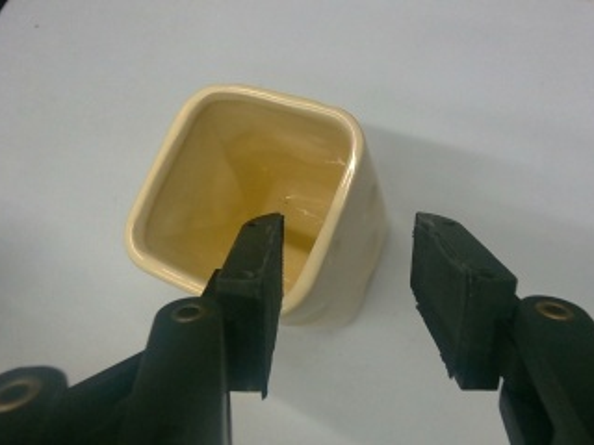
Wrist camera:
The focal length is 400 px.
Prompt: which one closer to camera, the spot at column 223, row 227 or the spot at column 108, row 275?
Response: spot at column 223, row 227

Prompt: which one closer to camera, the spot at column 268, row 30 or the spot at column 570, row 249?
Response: spot at column 570, row 249

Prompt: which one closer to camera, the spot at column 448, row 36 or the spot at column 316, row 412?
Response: spot at column 316, row 412

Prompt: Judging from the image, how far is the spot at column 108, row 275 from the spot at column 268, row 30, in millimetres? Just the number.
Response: 225

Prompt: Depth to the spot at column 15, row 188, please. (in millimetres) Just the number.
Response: 357

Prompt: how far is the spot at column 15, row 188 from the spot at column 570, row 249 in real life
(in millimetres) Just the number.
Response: 419

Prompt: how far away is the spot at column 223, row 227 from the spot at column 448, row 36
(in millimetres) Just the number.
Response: 202

